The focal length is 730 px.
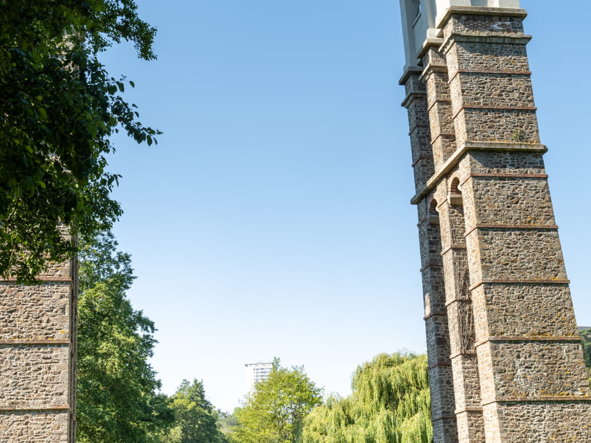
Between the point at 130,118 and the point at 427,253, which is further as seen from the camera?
the point at 427,253

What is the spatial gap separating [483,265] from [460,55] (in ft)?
15.2

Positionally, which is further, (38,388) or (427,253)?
(427,253)

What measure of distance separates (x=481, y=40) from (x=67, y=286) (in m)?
10.1

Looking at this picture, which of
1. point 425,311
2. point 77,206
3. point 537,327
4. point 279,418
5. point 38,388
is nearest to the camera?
point 77,206

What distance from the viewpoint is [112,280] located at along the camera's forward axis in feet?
69.4

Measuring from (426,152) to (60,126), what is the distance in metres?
13.4

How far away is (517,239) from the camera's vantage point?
14.6 meters

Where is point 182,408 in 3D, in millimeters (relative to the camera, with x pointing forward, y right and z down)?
(55976, -8767, 14439)

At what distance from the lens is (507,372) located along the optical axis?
13.6 metres

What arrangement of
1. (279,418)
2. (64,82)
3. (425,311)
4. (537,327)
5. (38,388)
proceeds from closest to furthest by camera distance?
1. (64,82)
2. (38,388)
3. (537,327)
4. (425,311)
5. (279,418)

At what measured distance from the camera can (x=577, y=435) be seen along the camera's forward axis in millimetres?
13450

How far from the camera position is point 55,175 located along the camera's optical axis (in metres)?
6.70

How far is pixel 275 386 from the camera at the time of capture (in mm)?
36101

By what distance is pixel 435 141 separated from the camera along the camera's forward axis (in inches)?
676

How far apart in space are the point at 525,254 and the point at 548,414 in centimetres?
303

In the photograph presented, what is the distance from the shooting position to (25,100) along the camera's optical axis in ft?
18.1

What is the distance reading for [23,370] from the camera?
1105cm

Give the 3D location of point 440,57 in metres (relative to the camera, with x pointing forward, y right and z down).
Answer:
(17.33, 3.39, -3.84)

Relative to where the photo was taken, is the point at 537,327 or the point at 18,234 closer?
the point at 18,234

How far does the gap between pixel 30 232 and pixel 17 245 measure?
62 cm

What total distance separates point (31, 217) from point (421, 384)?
1627cm

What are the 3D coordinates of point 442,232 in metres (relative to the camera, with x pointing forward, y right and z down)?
(16.80, 3.33, 0.24)
